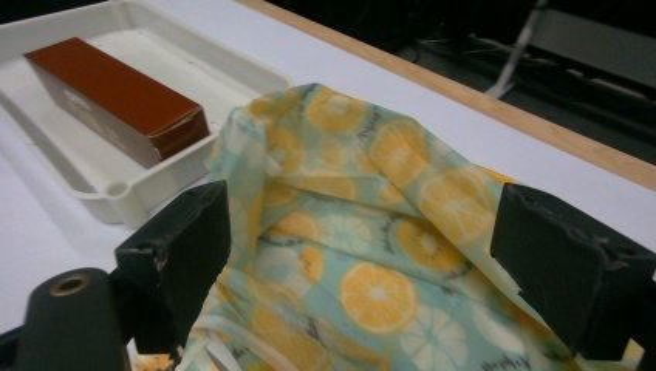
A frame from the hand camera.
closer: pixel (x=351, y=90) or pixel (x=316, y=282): pixel (x=316, y=282)
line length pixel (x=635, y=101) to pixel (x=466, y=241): 206.3 cm
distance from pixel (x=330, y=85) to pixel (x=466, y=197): 24.7 cm
